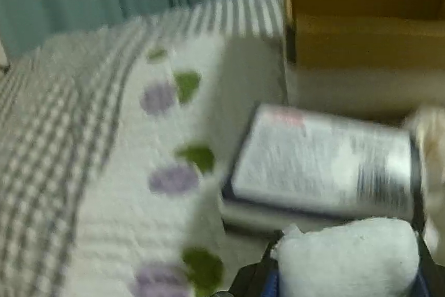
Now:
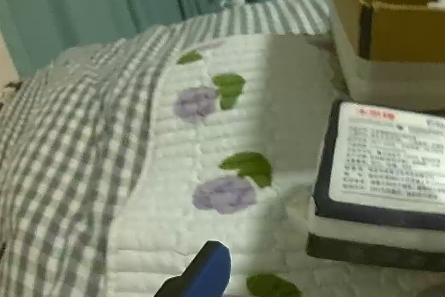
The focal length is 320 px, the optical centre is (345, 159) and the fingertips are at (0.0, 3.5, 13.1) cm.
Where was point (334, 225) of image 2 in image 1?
[237, 214]
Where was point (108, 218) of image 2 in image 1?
[79, 196]
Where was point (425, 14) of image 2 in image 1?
[348, 28]
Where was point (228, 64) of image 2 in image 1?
[190, 62]
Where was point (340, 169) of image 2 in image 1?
[245, 168]
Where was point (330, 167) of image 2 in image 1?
[237, 166]
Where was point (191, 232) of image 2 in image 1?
[143, 211]
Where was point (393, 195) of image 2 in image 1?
[284, 192]
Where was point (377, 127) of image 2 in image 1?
[284, 132]
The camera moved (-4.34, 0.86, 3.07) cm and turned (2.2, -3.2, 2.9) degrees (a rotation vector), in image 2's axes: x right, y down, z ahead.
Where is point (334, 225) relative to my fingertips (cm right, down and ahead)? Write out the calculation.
Match in image 1: (237, 214)
Lens distortion: too large to triangulate
Estimated depth ≈ 13.3 cm
Right of the camera = (x - centre x) × depth / focal length = (334 - 345) × 13.3 / 320 = -0.5 cm
Down from the camera = (y - centre y) × depth / focal length = (225 - 159) × 13.3 / 320 = 2.7 cm
From the fingertips = (right, down, depth) - fingertips = (-0.5, 2.7, 13.3) - (0.0, 3.5, 13.1) = (-0.5, -0.8, 0.2) cm
Is that point where the fingertips would close? yes
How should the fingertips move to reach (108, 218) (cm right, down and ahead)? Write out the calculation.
Match in image 1: (79, 196)
Lens distortion: too large to triangulate
Estimated depth ≈ 18.9 cm
Right of the camera ≈ -17.7 cm
Down from the camera ≈ 4.4 cm
From the fingertips = (right, down, depth) - fingertips = (-17.7, 4.4, 18.9) - (0.0, 3.5, 13.1) = (-17.7, 0.9, 5.8) cm
Is that point where the fingertips would close? no
